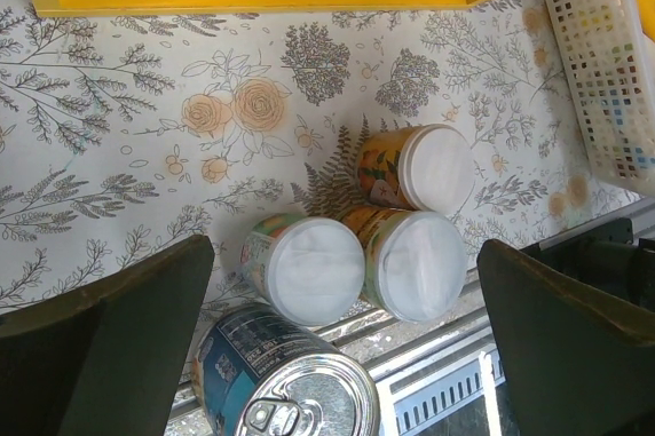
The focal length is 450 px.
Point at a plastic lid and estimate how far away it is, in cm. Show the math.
Pixel: (316, 272)
Edge pixels: (299, 322), (333, 220)
Apparent span = √((333 − 299)² + (322 − 220)²) = 108 px
Physical span ≈ 6.6 cm
Depth = focal length × physical span / apparent span = 450 × 6.6 / 108 = 27.5 cm
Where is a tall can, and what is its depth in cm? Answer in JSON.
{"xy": [277, 393], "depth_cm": 22.5}
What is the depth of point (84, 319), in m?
0.082
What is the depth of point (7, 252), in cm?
25.5
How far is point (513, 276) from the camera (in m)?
0.116
